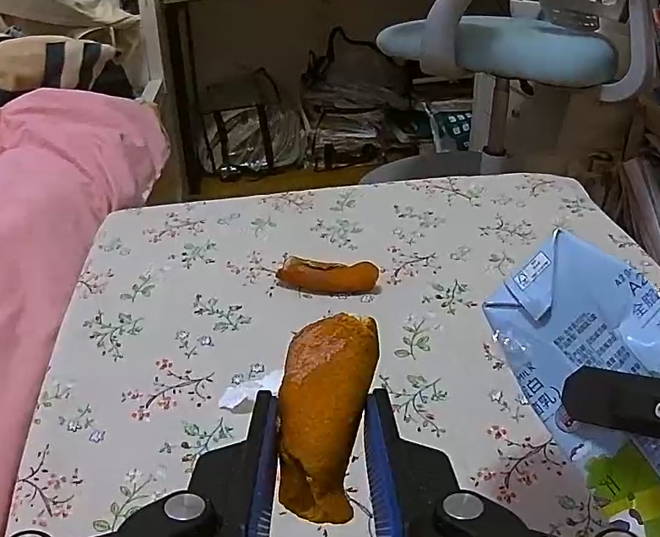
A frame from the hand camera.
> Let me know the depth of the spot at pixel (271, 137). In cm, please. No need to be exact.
Roughly 153 centimetres from the viewpoint.
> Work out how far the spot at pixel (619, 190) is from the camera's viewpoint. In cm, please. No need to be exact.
About 101 centimetres.
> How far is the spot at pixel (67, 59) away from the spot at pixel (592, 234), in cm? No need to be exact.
It's about 76 centimetres.
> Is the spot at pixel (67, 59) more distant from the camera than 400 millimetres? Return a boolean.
True
